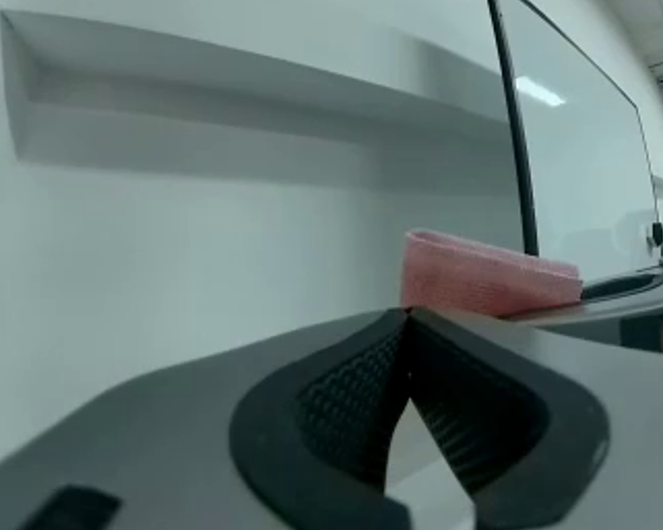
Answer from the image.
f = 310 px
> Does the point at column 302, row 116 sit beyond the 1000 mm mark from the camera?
No.
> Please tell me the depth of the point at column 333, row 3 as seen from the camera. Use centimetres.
Around 37.6 cm.
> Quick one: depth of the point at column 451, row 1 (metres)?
Around 0.496 m.
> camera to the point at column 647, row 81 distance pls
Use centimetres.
Around 184.9 cm.
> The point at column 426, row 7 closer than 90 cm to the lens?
Yes.
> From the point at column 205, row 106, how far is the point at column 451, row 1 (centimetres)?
Around 58.5 cm.
